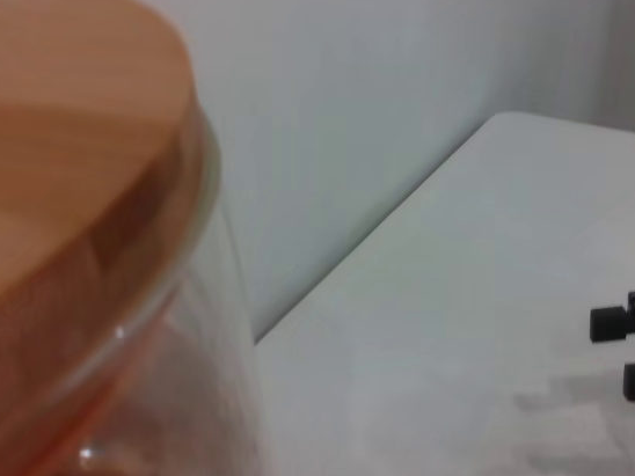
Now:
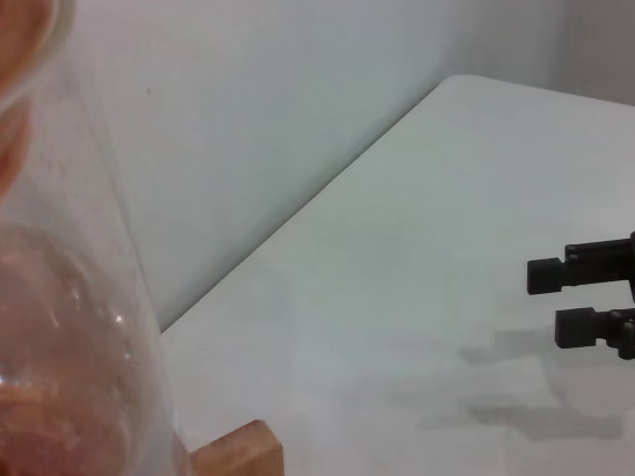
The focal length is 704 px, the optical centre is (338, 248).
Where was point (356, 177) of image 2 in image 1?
[404, 216]
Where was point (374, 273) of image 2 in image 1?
[427, 315]
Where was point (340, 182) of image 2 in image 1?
[388, 221]
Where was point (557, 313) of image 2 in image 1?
[626, 366]
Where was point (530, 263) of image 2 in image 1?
[593, 312]
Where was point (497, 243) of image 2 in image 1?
[551, 285]
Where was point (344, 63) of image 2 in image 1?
[394, 105]
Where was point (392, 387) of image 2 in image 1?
[449, 434]
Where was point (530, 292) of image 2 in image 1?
[593, 340]
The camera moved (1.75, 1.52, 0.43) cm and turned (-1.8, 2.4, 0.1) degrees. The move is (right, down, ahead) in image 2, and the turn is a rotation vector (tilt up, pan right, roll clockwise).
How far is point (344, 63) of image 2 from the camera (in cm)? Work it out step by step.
Same point in image 1: (394, 105)
Lens distortion: small
Corrected for the turn = (394, 105) rotated by (1.8, -2.4, -0.1) degrees = (364, 82)
Disparity in x = 364 - 344 = 20 px
Pixels from centre = 364 - 338 = 26 px
Depth = (focal length * move right - pixels from centre * move ahead) / disparity = (704 * 1.75 - 26 * 0.43) / 20 = (1232 - 11.18) / 20 = 1220.82 / 20 = 61.0 cm
